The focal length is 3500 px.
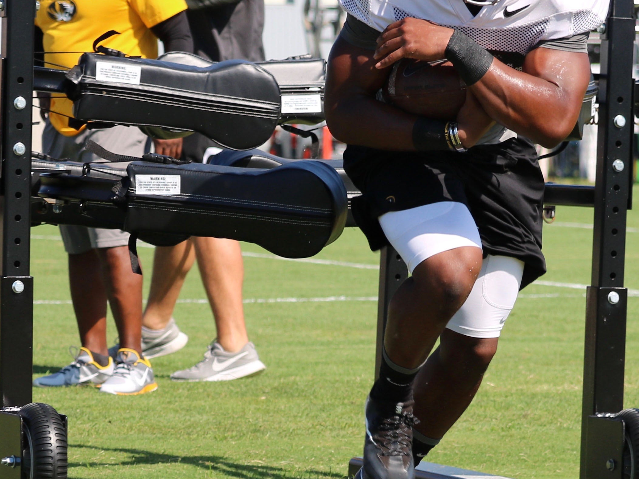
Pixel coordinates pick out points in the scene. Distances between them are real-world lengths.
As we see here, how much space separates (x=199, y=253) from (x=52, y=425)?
251 inches

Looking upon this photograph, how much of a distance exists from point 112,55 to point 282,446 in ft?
8.44

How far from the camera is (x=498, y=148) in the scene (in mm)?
8802

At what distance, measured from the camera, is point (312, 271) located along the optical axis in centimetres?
2416

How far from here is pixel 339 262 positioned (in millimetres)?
25879

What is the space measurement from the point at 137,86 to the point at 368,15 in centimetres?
81

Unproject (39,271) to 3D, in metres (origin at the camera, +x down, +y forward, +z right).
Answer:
(0.22, 24.44, -1.95)

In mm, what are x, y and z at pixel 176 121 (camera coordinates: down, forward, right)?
(-315, 9341, -381)

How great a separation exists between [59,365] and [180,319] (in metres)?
3.46

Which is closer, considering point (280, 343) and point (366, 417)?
point (366, 417)

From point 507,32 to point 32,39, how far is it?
1.17 m

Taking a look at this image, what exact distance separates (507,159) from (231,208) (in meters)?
0.74

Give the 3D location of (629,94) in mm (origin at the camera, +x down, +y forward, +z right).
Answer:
(-370, 8933, 791)

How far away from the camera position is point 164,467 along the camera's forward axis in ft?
34.2

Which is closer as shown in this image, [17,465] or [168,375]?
[17,465]

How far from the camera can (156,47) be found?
1426cm

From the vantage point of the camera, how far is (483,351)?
896 cm

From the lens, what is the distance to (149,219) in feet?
29.1

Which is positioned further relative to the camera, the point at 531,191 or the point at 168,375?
the point at 168,375

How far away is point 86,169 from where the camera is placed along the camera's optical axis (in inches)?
352

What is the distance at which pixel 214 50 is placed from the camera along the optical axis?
14960 millimetres
